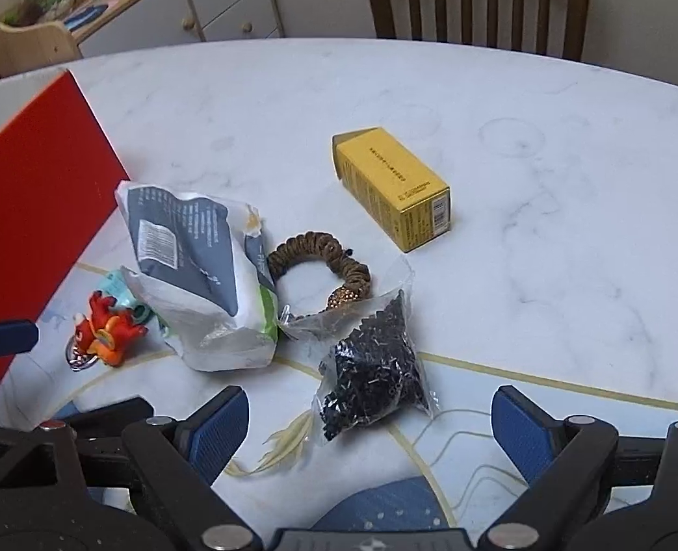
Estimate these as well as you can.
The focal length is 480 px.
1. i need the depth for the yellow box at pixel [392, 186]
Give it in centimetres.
24.1 cm.
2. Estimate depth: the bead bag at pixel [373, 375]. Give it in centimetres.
18.5 cm.
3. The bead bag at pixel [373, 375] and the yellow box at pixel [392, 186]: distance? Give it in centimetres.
10.1 cm.
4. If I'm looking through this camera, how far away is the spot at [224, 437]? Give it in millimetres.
112 mm.
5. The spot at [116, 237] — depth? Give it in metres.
0.312 m.
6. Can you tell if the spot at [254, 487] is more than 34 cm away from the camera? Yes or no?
No.
